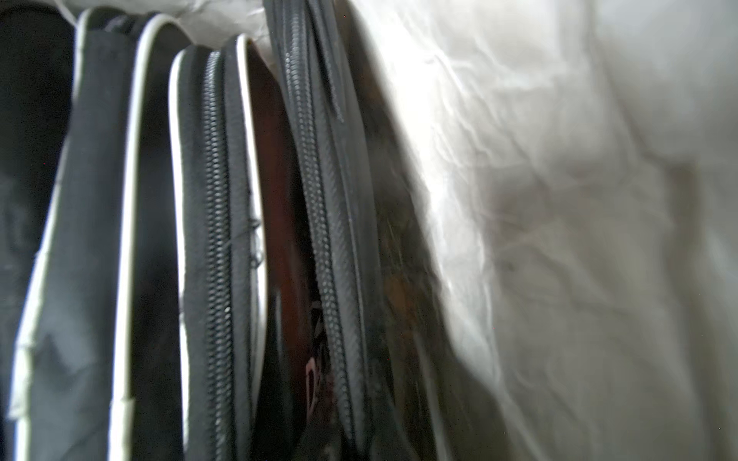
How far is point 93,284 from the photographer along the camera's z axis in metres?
0.067

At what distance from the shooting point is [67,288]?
0.066m

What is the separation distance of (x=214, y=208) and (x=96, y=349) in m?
0.043

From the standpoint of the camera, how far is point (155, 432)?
64mm

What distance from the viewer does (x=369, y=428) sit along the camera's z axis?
63mm

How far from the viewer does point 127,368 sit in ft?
0.207

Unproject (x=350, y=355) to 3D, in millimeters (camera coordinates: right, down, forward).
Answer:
(-2, 31, 67)

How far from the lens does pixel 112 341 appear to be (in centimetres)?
6.6

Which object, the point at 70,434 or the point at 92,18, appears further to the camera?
the point at 92,18

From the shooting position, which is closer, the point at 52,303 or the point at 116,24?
the point at 52,303

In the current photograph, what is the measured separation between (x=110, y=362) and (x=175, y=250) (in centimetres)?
2.9

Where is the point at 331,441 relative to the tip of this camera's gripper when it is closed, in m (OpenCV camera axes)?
(-0.007, -0.004, -0.035)

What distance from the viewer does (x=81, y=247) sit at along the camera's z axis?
0.068 metres

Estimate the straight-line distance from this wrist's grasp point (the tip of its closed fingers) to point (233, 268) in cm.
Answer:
5.9

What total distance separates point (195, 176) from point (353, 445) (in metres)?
0.079

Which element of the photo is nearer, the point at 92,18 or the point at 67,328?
the point at 67,328

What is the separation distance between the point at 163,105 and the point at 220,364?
77mm

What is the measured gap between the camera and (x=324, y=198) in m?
0.071

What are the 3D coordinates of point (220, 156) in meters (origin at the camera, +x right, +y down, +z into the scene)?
(-0.041, -0.019, 0.076)

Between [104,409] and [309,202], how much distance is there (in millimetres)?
69

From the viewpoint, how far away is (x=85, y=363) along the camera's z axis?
6.4 cm

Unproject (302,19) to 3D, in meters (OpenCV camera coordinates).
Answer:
(-0.016, -0.055, 0.074)
